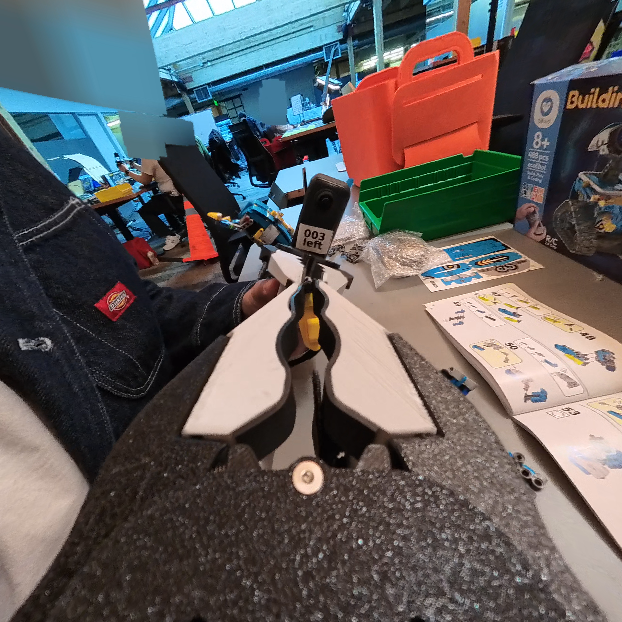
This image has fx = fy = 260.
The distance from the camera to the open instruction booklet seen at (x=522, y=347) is 27.7 cm.
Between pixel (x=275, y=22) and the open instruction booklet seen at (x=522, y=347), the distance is 711.9 cm.
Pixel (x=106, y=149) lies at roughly 494.0 cm from the camera.
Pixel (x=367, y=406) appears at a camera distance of 7.0 cm.
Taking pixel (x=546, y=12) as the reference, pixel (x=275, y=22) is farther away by 394.8 cm.
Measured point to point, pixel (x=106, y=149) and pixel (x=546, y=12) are 651.6 cm apart.
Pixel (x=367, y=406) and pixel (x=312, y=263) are 20.7 cm apart.
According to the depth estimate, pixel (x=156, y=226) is 320.8 cm from the camera.
